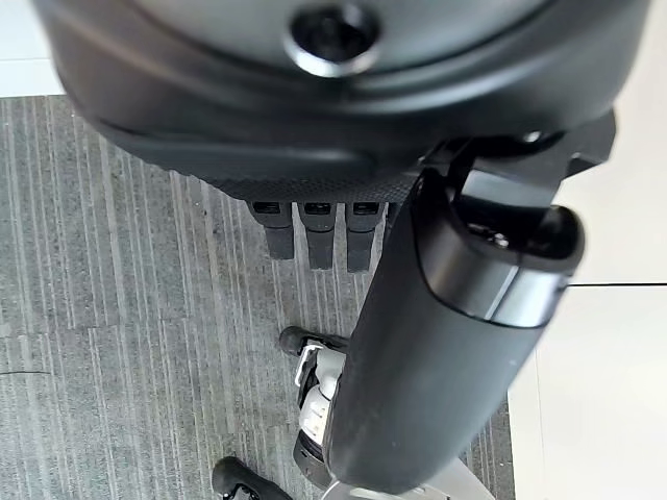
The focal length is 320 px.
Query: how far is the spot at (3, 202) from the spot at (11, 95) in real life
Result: roughly 7.1 inches
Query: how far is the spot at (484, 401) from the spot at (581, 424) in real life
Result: roughly 23.6 inches
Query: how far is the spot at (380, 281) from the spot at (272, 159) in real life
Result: roughly 1.4 inches
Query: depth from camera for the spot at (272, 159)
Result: It's 2.5 inches away.
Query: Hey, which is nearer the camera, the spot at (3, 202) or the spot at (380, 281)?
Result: That's the spot at (380, 281).
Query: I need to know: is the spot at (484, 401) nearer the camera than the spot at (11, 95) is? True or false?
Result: True
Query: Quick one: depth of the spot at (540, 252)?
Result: It's about 2.2 inches away.
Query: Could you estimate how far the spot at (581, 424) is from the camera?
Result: About 19.8 inches from the camera.
